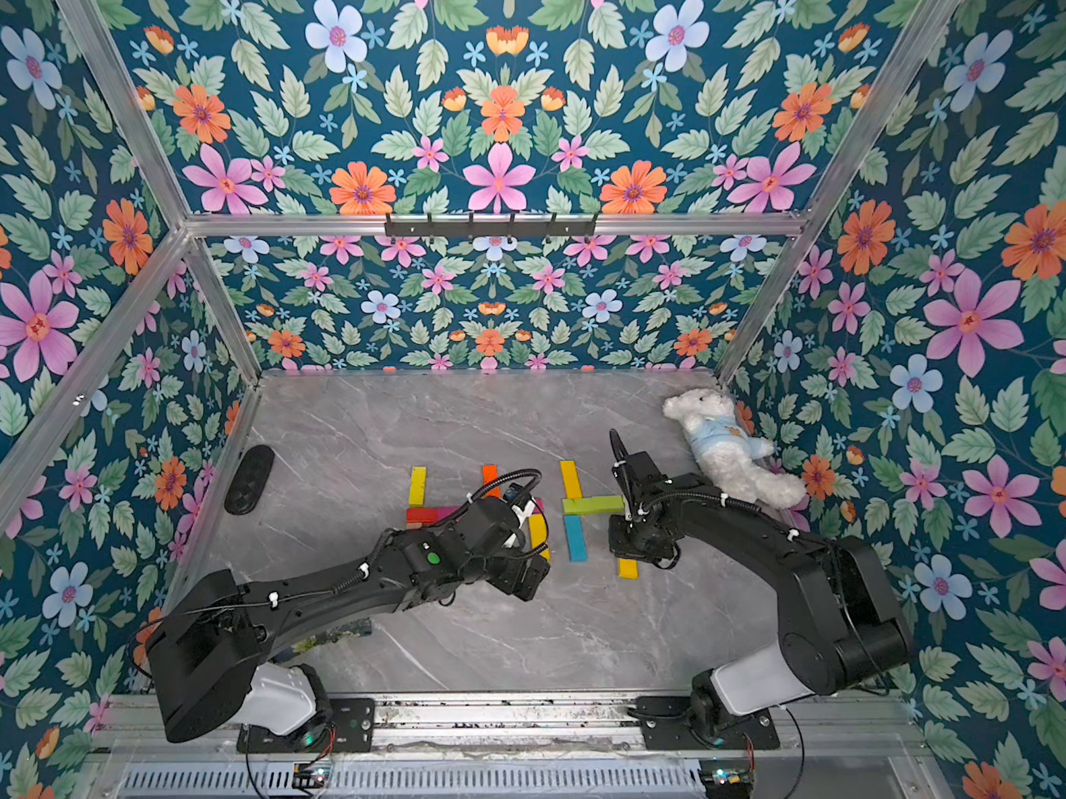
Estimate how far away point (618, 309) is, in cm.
112.8
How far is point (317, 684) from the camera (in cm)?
67.1
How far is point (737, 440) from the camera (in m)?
0.995
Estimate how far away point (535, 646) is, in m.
0.827
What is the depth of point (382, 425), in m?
1.130
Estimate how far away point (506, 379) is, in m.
1.228
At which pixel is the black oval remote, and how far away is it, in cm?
(250, 481), 99.5 cm
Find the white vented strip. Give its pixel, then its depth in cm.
(675, 774), 71.3 cm
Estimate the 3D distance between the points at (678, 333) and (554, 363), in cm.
29.9
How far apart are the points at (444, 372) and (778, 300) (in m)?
0.767
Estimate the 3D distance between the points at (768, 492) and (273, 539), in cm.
95.4
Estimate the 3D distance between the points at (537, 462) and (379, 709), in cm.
54.9
